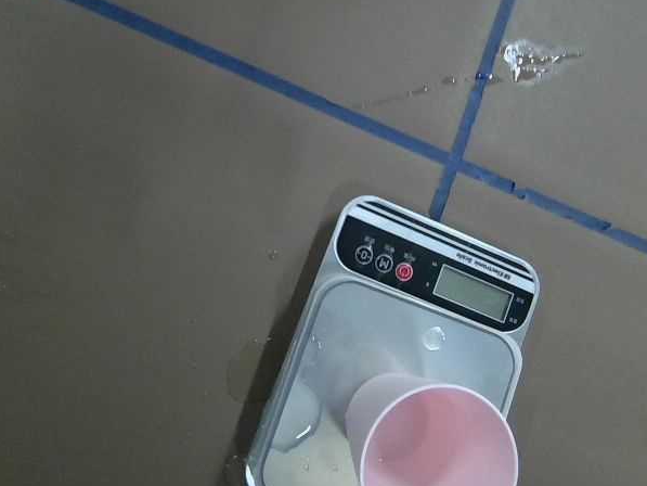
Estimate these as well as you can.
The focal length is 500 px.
(1) Let me know the depth of point (232, 12). In centimeters, please.
Solution: ~34.9 centimeters
(2) Find the distance between point (34, 388) and the camera. In centimeters, please.
Solution: ~32.2 centimeters
(3) Quick one: depth of point (152, 244), in centimeters?
Solution: ~33.5 centimeters
(4) how far apart point (210, 170) and point (232, 12)
In centimeters, please.
Solution: ~11.0 centimeters
(5) i need the depth for point (210, 170)
In centimeters, please.
Solution: ~34.3 centimeters
